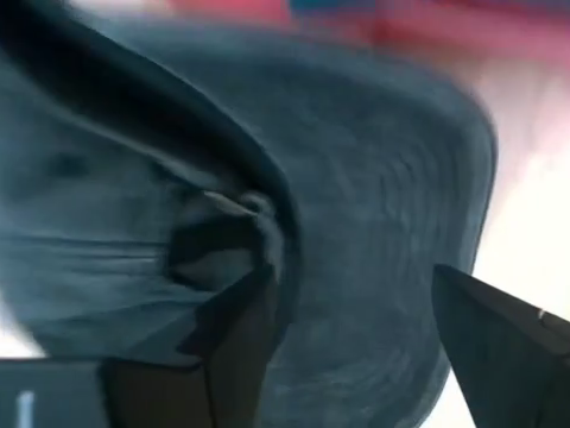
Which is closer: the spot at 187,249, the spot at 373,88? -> spot at 373,88
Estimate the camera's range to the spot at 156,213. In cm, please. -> 17.1
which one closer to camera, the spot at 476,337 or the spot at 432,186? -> spot at 476,337
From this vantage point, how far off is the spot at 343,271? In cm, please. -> 16.7
